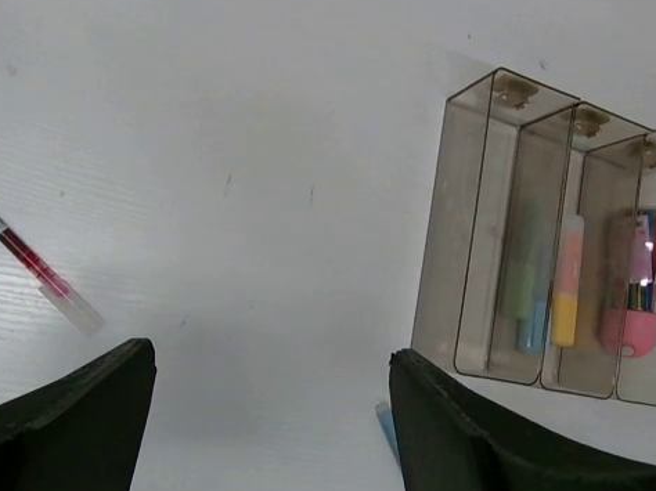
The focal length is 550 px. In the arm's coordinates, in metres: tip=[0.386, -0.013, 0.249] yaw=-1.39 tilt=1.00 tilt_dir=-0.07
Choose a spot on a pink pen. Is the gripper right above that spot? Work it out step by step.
Pink pen: pixel (56, 288)
Going straight down, the gripper lands at: (158, 339)
Gap right in the image: about -0.066 m
Gap up in the image: about 0.032 m
Image right, in the arm's axes = (cos(yaw), sin(yaw)) = (cos(-1.39), sin(-1.39)) = (0.180, -0.984)
Image up, in the arm's axes = (-sin(yaw), cos(yaw)) = (0.984, 0.180)
Move = gap right * image right + gap up * image up = -0.066 * (0.180, -0.984) + 0.032 * (0.984, 0.180) = (0.020, 0.071) m
Target = tip + move = (0.386, -0.013) + (0.020, 0.071) = (0.406, 0.058) m
Length of the move = sqrt(0.020^2 + 0.071^2) = 0.074 m
Lined up (within 0.02 m)? 0.074 >= 0.02, so no
